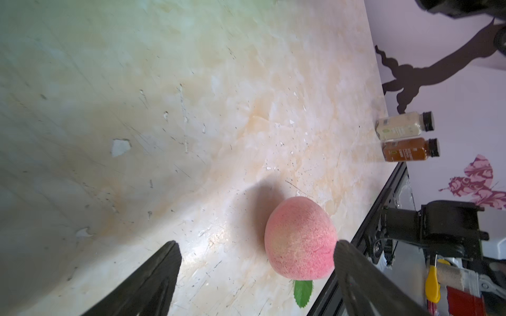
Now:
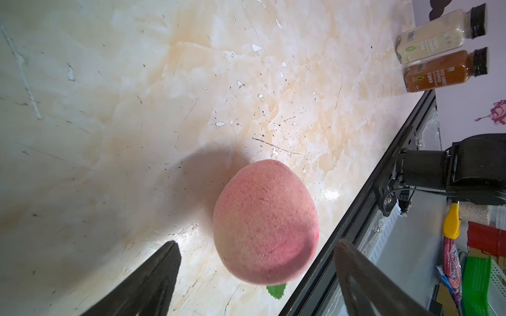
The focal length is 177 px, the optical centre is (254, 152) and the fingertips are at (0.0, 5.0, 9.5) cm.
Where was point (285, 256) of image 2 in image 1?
[323, 255]
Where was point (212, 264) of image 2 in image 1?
[253, 274]
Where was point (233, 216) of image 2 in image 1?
[289, 227]
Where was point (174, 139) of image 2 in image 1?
[244, 174]
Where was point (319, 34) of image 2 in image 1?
[327, 116]
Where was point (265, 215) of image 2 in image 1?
[310, 228]
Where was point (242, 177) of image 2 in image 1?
[290, 204]
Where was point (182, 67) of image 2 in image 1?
[253, 130]
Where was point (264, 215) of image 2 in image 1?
[310, 227]
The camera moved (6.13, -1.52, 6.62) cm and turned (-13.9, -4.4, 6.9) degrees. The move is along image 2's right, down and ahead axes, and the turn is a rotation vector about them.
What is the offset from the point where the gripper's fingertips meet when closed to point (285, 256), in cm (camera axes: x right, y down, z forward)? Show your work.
In image 1: (323, 255)
Lens distortion: small
With the camera's turn undone = (323, 255) rotated by (13.9, 4.4, -6.9) degrees = (340, 197)
Disparity in y = 197 − 256 = -59 px
Pixels from centre = 197 − 152 = 45 px
Depth = (focal length × move down − pixels from centre × move ahead) / disparity = (177 × (-1.52) − 45 × 6.62) / (-59) = (-269.04 − 297.9) / (-59) = -566.94 / (-59) = 9.6 cm
Right of the camera ≈ 1.7 cm
Down from the camera ≈ 5.3 cm
From the fingertips = (right, down, depth) − fingertips = (1.7, 5.3, 9.6) − (0.0, 5.0, 9.5) = (1.7, 0.3, 0.1) cm
Between the fingers? yes
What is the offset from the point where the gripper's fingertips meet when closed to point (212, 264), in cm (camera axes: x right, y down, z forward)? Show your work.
In image 1: (253, 274)
Lens distortion: small
With the camera's turn undone = (253, 274) rotated by (13.9, 4.4, -6.9) degrees = (277, 218)
Disparity in x = 277 − 212 = 65 px
Pixels from centre = 277 − 254 = 23 px
Depth = (focal length × move right − pixels from centre × move ahead) / disparity = (177 × 6.13 − 23 × 6.62) / 65 = (1085.01 − 152.26) / 65 = 932.75 / 65 = 14.3 cm
Right of the camera ≈ -3.5 cm
Down from the camera ≈ 8.5 cm
From the fingertips = (right, down, depth) − fingertips = (-3.5, 8.5, 14.3) − (0.0, 5.0, 9.5) = (-3.5, 3.5, 4.8) cm
Between the fingers? no
